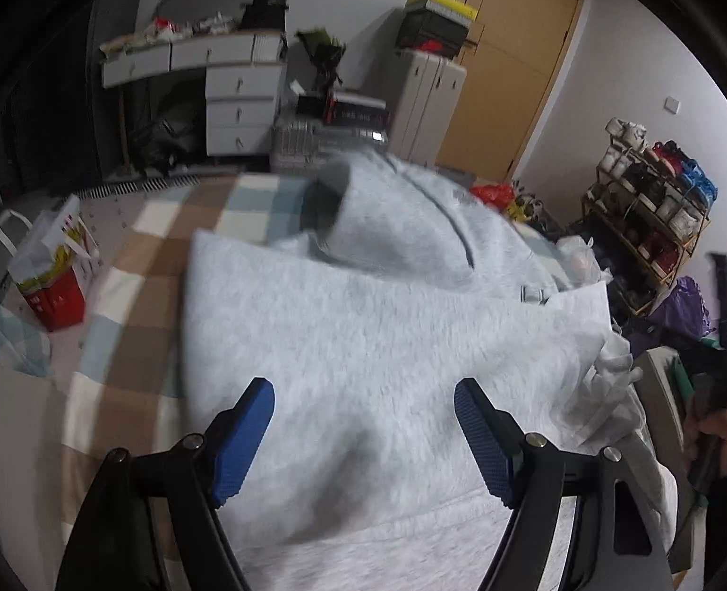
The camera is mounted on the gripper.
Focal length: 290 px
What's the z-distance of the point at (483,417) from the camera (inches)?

3.3 inches from the camera.

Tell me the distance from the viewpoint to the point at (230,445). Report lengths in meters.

0.072 meters.

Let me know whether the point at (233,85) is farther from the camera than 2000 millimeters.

no

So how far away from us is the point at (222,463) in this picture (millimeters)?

Roughly 65 millimeters.

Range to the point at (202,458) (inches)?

It's about 2.5 inches away.

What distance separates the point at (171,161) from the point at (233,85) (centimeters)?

It comes to 54.0 centimeters.

